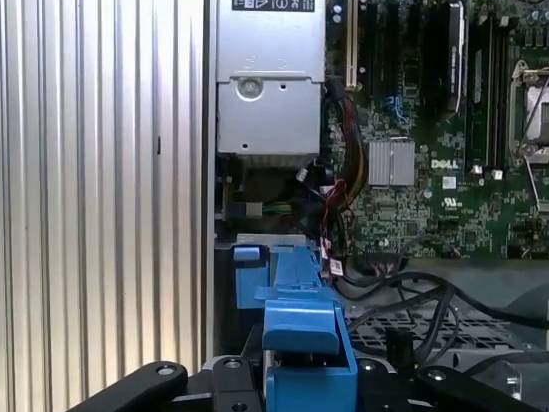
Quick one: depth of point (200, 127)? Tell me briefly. In this image, the depth of point (200, 127) is roughly 404 mm.
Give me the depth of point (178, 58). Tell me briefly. The range from the camera to point (178, 58) is 404 mm.
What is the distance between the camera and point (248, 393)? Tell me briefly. From where the picture was taken, point (248, 393) is about 91 mm away.
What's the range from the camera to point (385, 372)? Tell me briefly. The camera sees point (385, 372) at a depth of 106 mm.
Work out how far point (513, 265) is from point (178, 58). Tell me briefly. The distance of point (513, 265) from point (178, 58) is about 402 mm.
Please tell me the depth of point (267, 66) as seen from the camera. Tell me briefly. The z-distance from the camera to point (267, 66) is 240 mm.
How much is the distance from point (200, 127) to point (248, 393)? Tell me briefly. The direct distance between point (200, 127) and point (248, 393) works out to 344 mm.
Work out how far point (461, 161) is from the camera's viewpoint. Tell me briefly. Measured from the camera, point (461, 161) is 391 mm away.
